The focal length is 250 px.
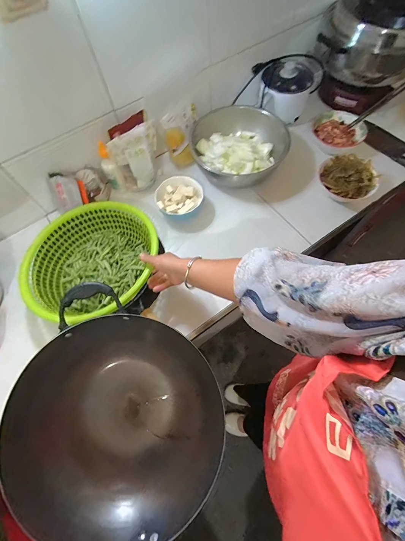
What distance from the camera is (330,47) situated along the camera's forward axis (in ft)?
2.629

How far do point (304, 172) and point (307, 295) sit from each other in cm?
69.5

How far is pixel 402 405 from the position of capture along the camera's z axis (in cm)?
19.1

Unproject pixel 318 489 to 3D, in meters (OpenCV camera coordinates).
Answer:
(0.110, 0.207, 0.240)

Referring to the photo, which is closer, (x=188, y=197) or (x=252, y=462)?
(x=188, y=197)

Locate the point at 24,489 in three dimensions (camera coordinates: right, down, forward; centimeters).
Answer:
(-26.9, 33.1, 38.2)

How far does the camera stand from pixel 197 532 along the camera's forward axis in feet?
3.530

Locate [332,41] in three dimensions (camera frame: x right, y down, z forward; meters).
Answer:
(0.406, -0.715, 0.793)

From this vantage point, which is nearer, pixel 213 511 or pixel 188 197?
pixel 188 197

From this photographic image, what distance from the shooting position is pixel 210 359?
1.266m

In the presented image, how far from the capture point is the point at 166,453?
463 millimetres

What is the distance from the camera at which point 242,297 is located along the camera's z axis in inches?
16.10

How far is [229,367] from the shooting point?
1.246 meters

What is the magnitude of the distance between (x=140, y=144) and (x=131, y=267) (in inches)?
13.47

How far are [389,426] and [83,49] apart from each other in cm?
83.0

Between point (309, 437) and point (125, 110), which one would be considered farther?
point (125, 110)

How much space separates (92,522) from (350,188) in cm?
91.6

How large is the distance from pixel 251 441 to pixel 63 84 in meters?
1.439

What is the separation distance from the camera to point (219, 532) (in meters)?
1.072

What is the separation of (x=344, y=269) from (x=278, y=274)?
89 mm

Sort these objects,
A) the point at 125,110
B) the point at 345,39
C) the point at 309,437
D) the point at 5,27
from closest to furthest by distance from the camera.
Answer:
the point at 309,437
the point at 5,27
the point at 125,110
the point at 345,39

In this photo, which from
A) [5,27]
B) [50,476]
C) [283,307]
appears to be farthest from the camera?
[5,27]

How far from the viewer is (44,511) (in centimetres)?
38.0
